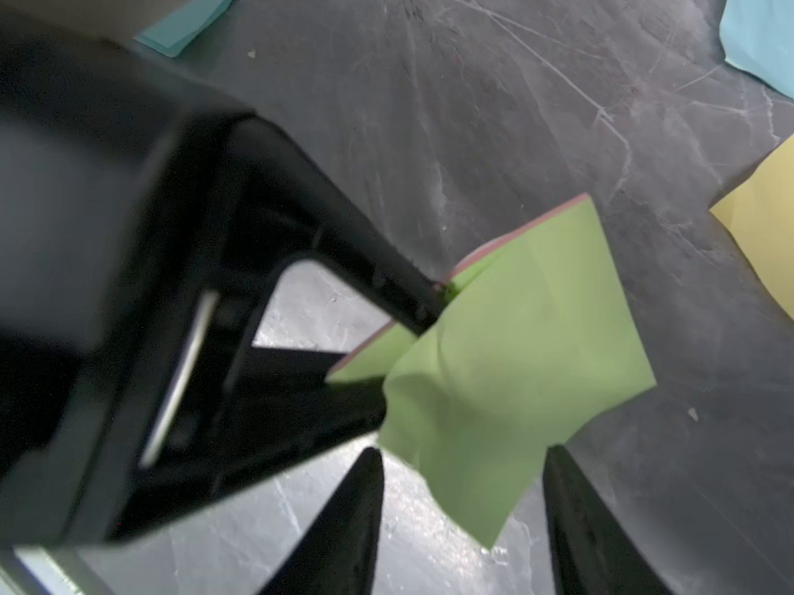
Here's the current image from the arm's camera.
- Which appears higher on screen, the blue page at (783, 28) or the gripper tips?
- In the image, the blue page at (783, 28) appears higher than the gripper tips.
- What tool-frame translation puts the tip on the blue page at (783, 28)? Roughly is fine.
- Approximately 18 cm right, 10 cm up and 17 cm forward.
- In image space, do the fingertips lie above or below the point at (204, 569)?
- The fingertips appear above the point at (204, 569) in the picture.
